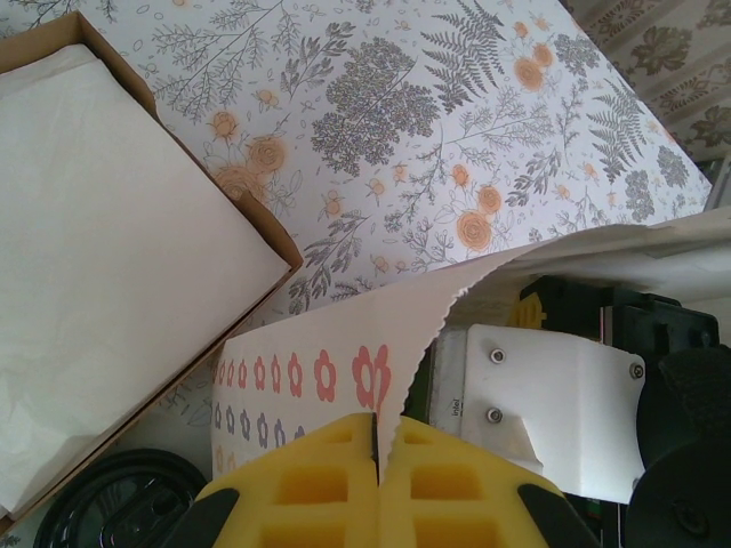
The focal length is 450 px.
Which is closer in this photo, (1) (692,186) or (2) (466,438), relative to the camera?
(2) (466,438)

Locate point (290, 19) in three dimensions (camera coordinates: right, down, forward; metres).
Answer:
(-0.070, -0.226, 0.391)

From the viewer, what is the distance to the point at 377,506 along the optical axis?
60mm

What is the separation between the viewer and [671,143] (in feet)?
1.945

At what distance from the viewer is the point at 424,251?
40.1 centimetres

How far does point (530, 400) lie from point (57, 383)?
0.240 metres

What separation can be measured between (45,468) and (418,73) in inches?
16.75

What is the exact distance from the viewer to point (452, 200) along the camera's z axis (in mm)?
425

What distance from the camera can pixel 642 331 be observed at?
0.589 ft

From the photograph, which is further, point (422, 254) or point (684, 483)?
point (422, 254)

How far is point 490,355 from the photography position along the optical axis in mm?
154

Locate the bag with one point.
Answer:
(303, 371)

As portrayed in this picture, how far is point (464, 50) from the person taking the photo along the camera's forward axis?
470 mm

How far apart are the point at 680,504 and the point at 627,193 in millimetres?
540

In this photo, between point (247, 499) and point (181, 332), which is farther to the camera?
point (181, 332)

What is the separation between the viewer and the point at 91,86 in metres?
0.273

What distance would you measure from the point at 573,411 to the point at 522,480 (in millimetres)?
91

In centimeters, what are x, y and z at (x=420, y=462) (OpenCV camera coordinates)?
(0.8, 3.0, 7.1)
